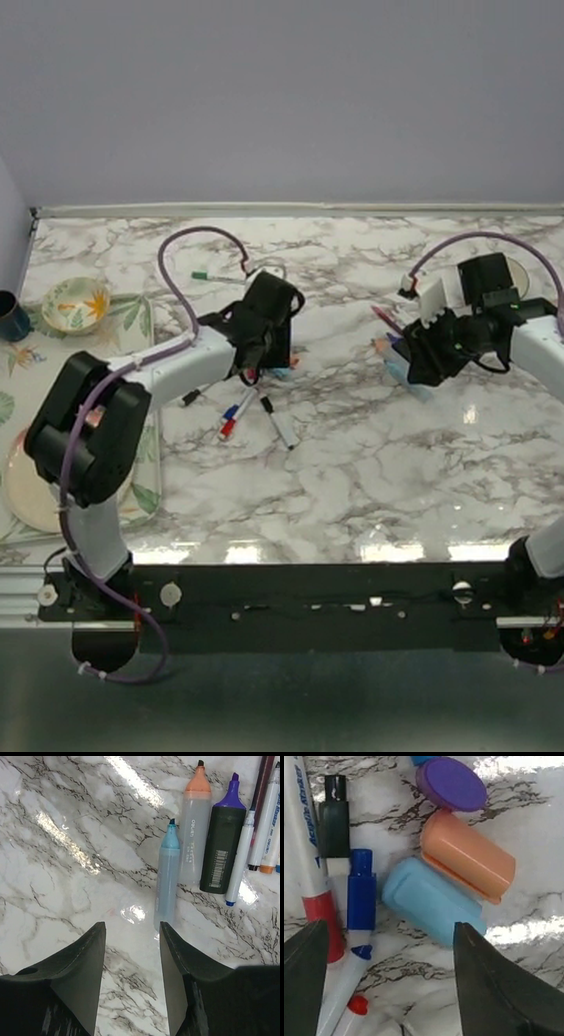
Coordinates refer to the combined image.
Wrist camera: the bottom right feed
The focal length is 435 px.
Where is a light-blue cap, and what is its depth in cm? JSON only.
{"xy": [431, 900], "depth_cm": 17.5}
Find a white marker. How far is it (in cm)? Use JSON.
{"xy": [295, 811], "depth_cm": 17.4}
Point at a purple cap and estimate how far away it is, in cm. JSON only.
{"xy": [452, 784], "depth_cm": 15.6}
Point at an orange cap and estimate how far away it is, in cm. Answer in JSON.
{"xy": [480, 864], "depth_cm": 17.1}
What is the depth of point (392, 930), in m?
0.195
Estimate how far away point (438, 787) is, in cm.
15.6
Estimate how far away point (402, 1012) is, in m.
0.203
